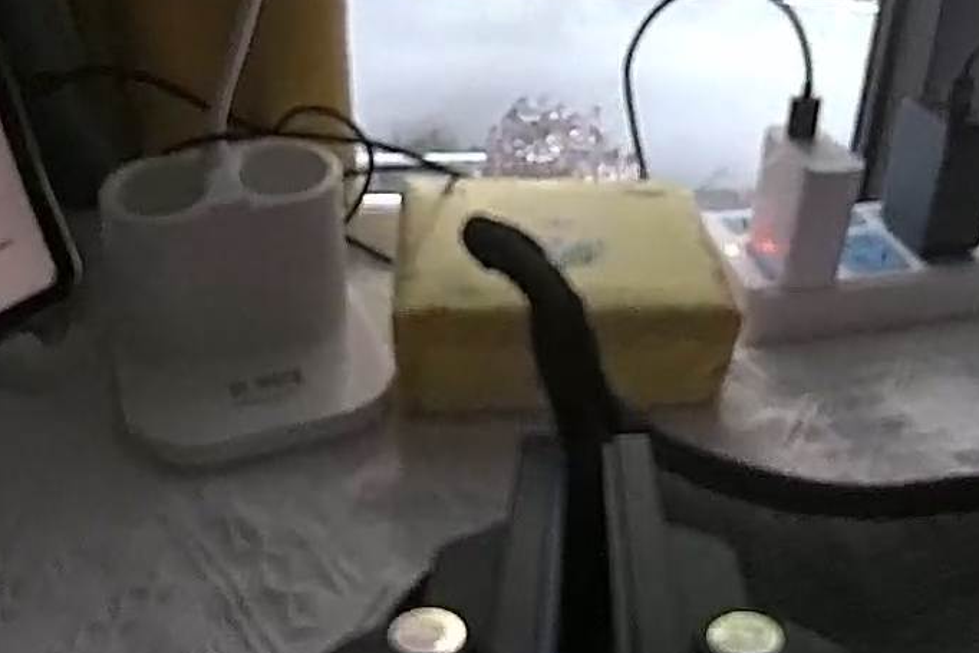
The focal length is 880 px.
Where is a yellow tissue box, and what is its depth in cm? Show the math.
Pixel: (635, 249)
Edge pixels: (394, 296), (732, 296)
Apparent size = 732 - 394 = 338 px
Real size ≈ 11.7 cm
Depth = focal length * real size / apparent size = 880 * 11.7 / 338 = 30.5 cm
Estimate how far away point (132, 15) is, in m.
0.34
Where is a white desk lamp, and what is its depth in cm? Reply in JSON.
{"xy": [243, 352], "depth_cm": 30.5}
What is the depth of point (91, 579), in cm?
22.1
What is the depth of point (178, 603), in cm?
22.0
